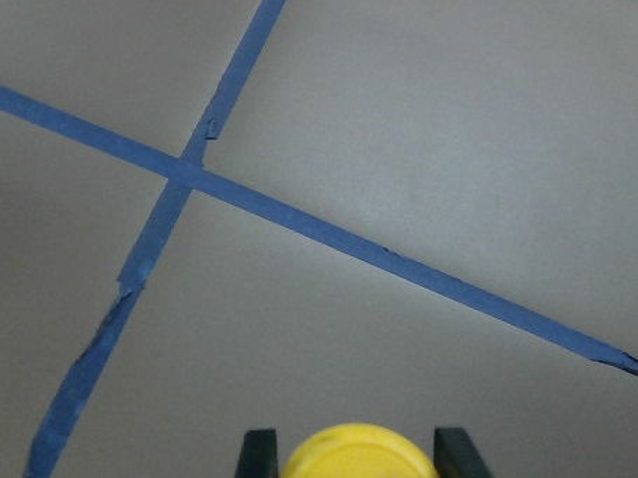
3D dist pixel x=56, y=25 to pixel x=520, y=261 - 22 centimeters.
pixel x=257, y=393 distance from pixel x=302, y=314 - 3 centimeters.
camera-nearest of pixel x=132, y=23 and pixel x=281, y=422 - Pixel x=281, y=422.
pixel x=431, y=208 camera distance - 29 centimeters.
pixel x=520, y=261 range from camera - 29 centimeters.
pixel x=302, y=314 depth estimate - 25 centimeters.
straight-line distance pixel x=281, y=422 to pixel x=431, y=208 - 11 centimeters.
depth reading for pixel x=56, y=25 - 27 centimeters.
